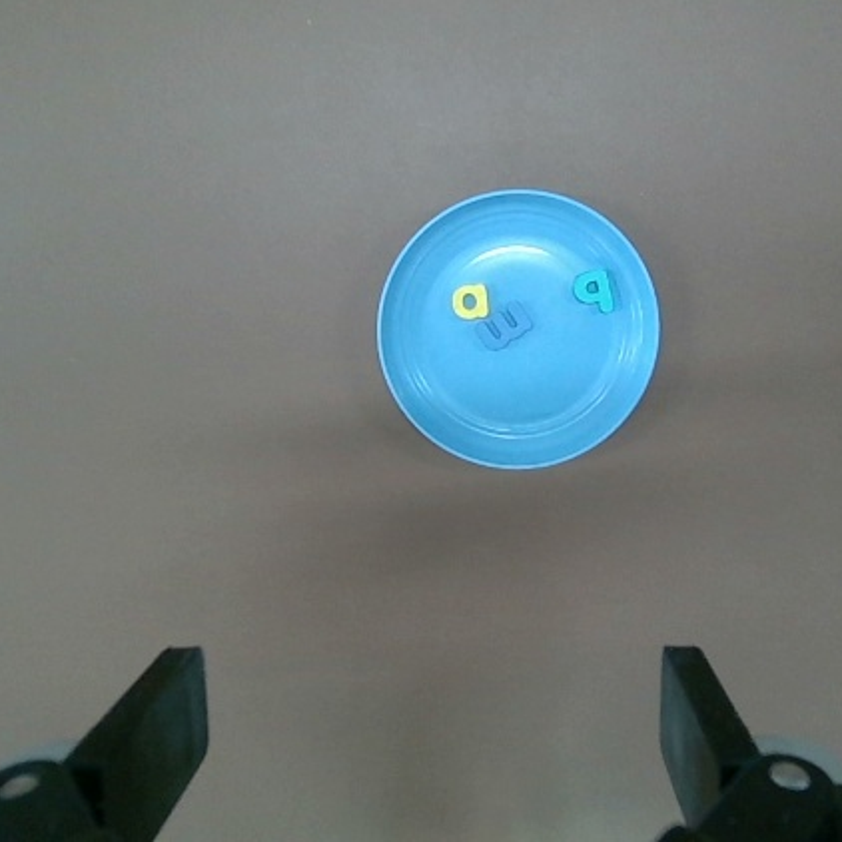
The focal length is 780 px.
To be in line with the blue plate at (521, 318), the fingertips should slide 1.4 inches to the right.
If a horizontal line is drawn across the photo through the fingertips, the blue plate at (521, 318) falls above it.
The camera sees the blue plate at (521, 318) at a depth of 22.0 inches.
